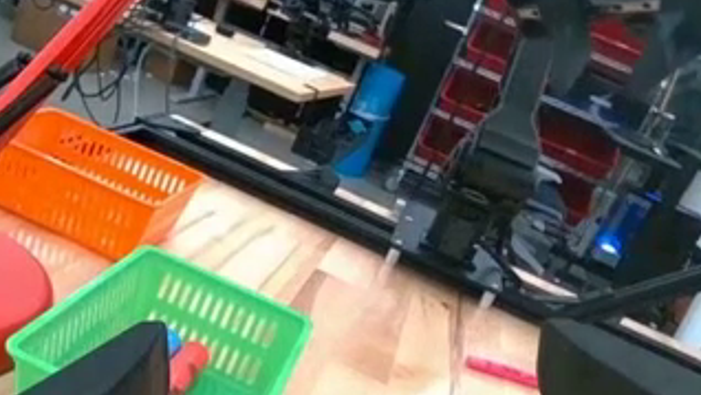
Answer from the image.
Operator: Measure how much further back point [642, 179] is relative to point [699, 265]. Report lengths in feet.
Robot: 12.5
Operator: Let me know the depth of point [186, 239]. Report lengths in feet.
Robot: 2.0
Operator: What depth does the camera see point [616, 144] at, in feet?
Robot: 14.1
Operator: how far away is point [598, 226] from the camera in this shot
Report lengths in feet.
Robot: 15.6
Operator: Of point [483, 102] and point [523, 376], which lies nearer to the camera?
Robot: point [523, 376]
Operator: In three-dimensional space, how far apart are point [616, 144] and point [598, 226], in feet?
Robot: 2.2
